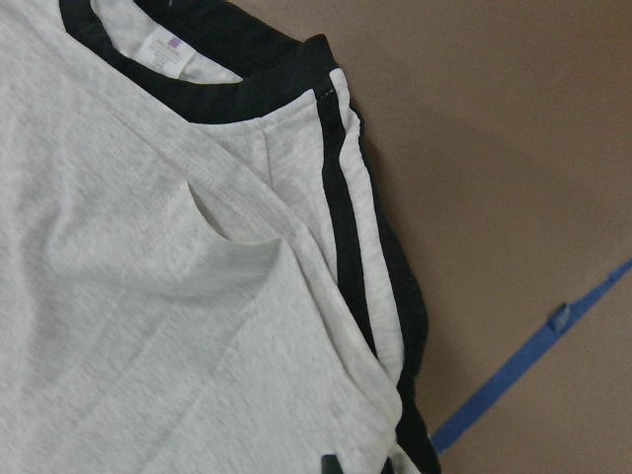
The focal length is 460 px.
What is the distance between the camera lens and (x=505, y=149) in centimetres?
21.6

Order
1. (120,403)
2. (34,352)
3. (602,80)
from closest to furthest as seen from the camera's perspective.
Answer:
(602,80), (120,403), (34,352)

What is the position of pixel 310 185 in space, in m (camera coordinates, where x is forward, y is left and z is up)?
(0.232, 0.003, 0.026)

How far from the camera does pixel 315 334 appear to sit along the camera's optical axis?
7.94 inches

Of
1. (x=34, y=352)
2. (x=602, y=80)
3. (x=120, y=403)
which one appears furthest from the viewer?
(x=34, y=352)

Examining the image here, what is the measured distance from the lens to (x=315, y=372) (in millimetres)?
197

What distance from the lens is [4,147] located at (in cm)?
25.8

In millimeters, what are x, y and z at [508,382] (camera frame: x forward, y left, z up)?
(220, -92, -71)

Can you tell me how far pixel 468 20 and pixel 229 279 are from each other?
0.167 metres

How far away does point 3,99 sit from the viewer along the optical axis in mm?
257

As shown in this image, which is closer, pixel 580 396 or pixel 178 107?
pixel 580 396

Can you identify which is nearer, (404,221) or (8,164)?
(404,221)

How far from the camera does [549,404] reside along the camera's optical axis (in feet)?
0.711

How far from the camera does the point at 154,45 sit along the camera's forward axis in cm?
24.3

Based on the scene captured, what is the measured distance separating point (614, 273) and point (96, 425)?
0.882ft

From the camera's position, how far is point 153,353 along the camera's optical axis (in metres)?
0.232

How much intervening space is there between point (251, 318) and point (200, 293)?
0.093 feet

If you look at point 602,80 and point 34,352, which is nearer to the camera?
point 602,80

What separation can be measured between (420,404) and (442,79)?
0.160m

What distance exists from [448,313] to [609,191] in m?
0.092

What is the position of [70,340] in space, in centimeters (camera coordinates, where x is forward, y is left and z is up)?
(25.0, 13.5, -5.7)

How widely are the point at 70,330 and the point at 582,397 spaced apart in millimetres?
263

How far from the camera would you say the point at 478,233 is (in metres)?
0.220
